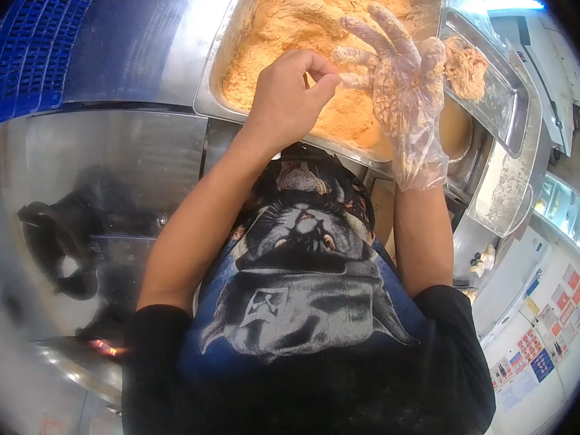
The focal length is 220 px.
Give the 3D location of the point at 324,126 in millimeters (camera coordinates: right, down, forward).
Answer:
(66, -171, 391)

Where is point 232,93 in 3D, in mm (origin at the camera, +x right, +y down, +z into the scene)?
(-85, -192, 296)

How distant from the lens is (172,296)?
0.23 meters

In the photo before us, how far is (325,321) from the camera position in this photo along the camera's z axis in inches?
4.66

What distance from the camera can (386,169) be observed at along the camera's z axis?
0.32 meters

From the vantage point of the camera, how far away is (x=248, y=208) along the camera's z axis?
341mm

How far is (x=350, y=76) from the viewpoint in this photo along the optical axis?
22.3 cm

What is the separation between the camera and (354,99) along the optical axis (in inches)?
15.25

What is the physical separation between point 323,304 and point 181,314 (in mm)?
176

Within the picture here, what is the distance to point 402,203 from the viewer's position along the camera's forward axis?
0.27 m

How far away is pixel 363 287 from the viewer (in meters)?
0.16

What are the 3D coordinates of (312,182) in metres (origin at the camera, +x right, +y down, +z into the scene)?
(0.034, -0.054, 0.337)

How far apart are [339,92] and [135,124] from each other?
1385 millimetres

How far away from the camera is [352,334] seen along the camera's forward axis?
4.16 inches
